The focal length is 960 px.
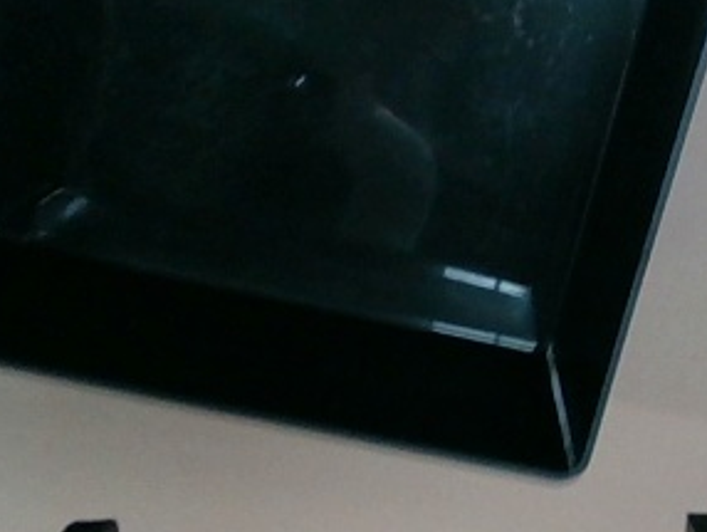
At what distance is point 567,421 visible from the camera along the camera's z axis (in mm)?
432

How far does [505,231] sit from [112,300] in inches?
7.60

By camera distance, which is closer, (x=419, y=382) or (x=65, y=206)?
(x=419, y=382)

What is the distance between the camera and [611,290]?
413 mm

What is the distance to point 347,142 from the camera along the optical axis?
46.9 centimetres

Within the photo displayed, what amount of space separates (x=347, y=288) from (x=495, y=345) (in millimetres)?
82

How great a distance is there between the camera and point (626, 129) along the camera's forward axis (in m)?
0.43

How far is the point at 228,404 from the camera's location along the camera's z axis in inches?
16.48

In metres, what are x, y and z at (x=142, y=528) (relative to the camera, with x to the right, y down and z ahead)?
(-0.116, 0.146, 0.569)

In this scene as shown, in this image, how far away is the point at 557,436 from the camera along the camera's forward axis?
0.43m

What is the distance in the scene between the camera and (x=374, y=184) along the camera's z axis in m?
0.47

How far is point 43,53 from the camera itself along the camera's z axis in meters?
0.47

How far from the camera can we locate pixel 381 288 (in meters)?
0.49

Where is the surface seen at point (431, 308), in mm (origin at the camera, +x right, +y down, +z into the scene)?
(41, 21, 495)

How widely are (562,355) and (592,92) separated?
130 millimetres

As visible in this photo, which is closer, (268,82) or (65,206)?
(268,82)

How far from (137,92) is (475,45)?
0.17 metres

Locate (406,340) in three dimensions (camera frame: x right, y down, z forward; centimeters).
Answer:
(2.8, 3.7, 48.8)

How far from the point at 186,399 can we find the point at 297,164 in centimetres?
12.7

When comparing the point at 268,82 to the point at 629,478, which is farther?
the point at 629,478

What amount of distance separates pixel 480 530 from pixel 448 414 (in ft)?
0.44
